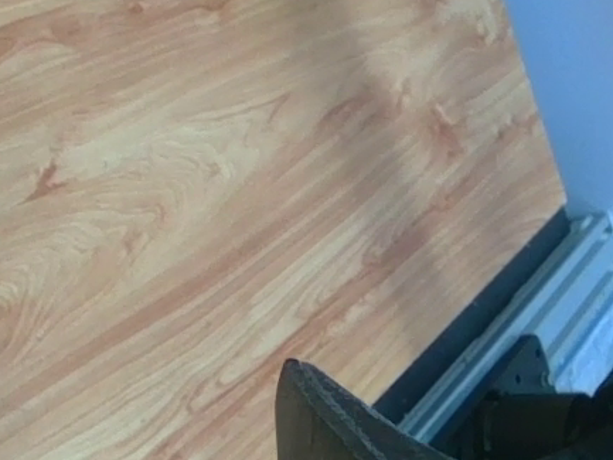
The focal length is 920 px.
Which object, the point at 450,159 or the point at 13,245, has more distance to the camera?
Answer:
the point at 450,159
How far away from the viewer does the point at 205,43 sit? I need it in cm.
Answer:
49.3 cm
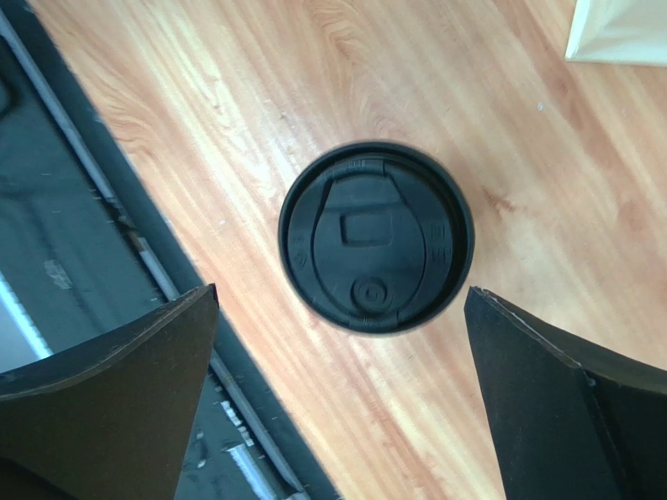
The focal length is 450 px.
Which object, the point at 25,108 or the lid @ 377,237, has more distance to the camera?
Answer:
the point at 25,108
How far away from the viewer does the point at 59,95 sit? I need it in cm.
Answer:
33.9 cm
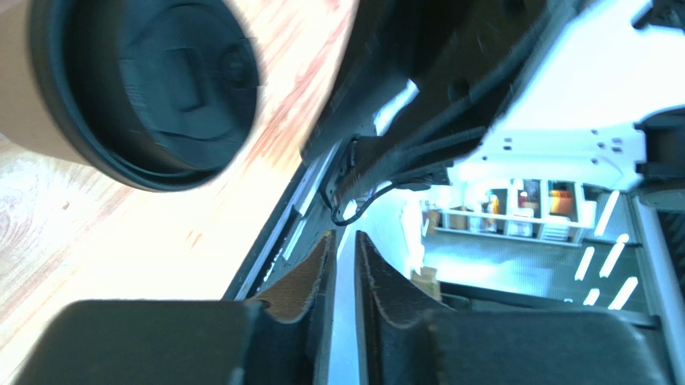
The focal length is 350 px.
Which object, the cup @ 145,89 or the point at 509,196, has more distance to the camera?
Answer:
the point at 509,196
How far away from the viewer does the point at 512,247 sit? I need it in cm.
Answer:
399.4 cm
